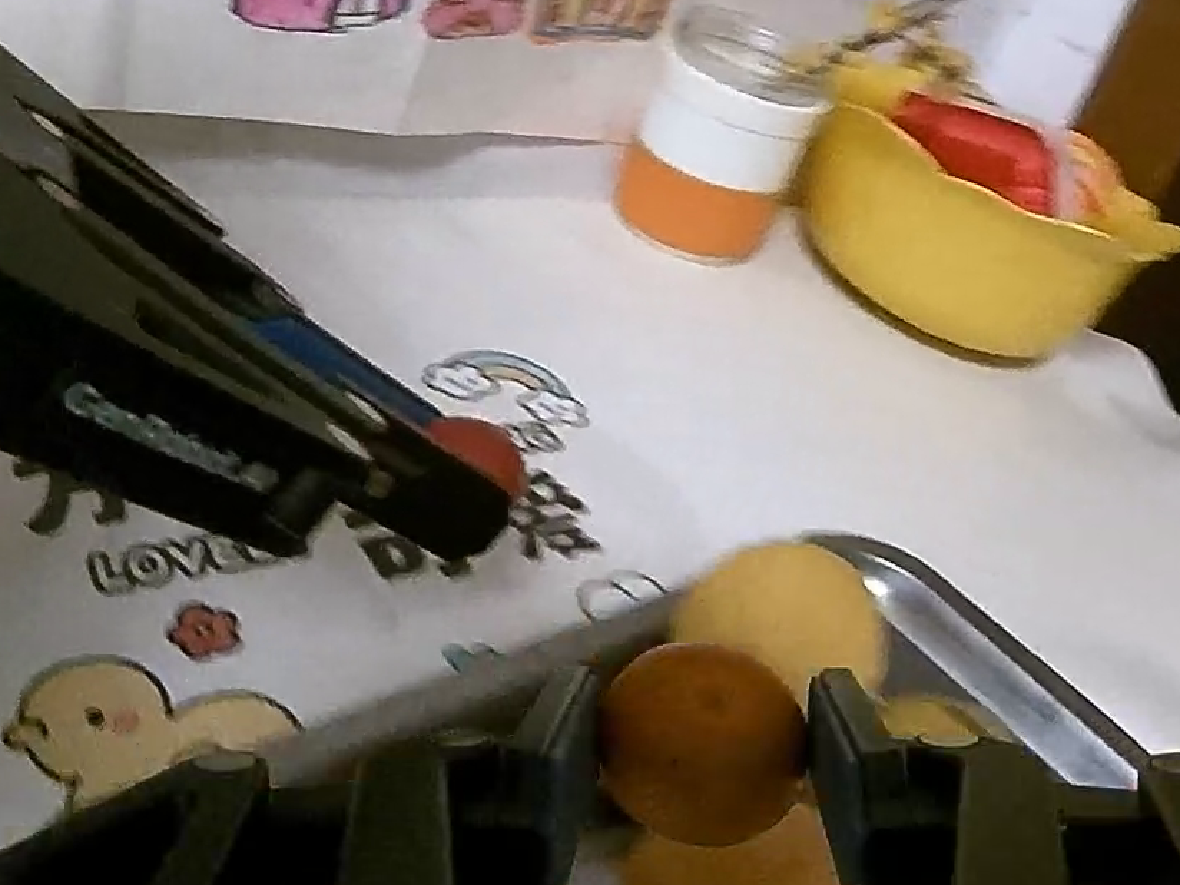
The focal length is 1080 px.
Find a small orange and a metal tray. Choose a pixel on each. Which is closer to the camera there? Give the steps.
Small orange: at (703, 741), depth: about 13.5 cm
Metal tray: at (950, 643), depth: about 33.8 cm
Depths: 13.5 < 33.8
Closer to the camera: small orange
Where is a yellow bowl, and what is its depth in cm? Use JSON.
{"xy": [958, 262], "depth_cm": 48.4}
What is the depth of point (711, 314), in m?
0.476
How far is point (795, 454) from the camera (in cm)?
41.1
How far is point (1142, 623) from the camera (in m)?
0.404
